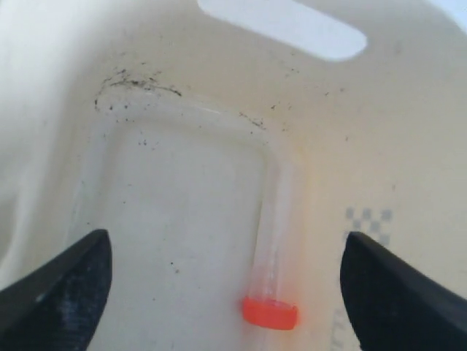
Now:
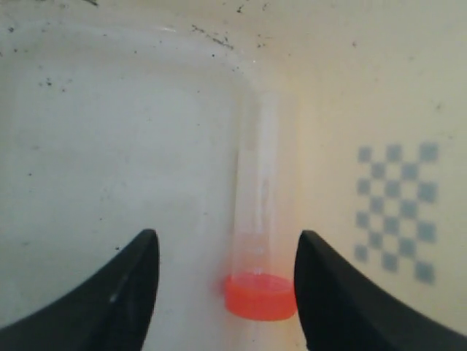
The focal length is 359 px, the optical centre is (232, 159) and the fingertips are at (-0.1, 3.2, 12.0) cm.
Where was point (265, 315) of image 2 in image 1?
[272, 325]
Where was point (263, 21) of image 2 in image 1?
[288, 116]
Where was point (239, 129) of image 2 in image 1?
[264, 186]
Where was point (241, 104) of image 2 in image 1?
[267, 168]
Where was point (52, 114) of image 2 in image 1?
[143, 163]
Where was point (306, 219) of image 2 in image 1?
[307, 257]
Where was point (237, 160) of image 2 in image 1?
[260, 209]
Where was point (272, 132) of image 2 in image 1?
[287, 191]
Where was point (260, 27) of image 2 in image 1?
[285, 119]
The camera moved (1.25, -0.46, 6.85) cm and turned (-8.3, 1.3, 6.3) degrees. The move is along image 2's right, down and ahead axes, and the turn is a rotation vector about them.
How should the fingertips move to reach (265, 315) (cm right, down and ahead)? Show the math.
In image 1: (272, 325)
Lens distortion: small
Without the rotation = (272, 325) rotated by (8.3, -1.3, -6.3) degrees = (276, 261)
Disparity in y = 261 - 315 = -54 px
Pixels from centre = 261 - 159 = 102 px
Depth = (focal length * move down - pixels from centre * move ahead) / disparity = (359 * (-0.46) - 102 * 6.85) / (-54) = (-165.14 - 698.7) / (-54) = -863.84 / (-54) = 16.0 cm
Right of the camera = (x - centre x) * depth / focal length = (265 - 232) * 16.0 / 359 = 1.5 cm
Down from the camera = (y - centre y) * depth / focal length = (315 - 159) * 16.0 / 359 = 7.0 cm
Offset = (right, down, depth) - fingertips = (1.5, 7.0, 16.0) - (-0.1, 3.2, 12.0) = (1.6, 3.8, 4.0) cm
Would the fingertips close on that exact spot? no
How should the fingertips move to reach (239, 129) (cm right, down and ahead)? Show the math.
In image 1: (264, 186)
Lens distortion: small
Without the rotation = (264, 186) rotated by (8.3, -1.3, -6.3) degrees = (256, 131)
Disparity in x = 256 - 239 = 17 px
Pixels from centre = 256 - 232 = 24 px
Depth = (focal length * move right - pixels from centre * move ahead) / disparity = (359 * 1.25 - 24 * 6.85) / 17 = (448.75 - 164.4) / 17 = 284.35 / 17 = 16.7 cm
Right of the camera = (x - centre x) * depth / focal length = (239 - 232) * 16.7 / 359 = 0.3 cm
Down from the camera = (y - centre y) * depth / focal length = (129 - 159) * 16.7 / 359 = -1.4 cm
Offset = (right, down, depth) - fingertips = (0.3, -1.4, 16.7) - (-0.1, 3.2, 12.0) = (0.4, -4.6, 4.7) cm
Would the fingertips close on that exact spot? no
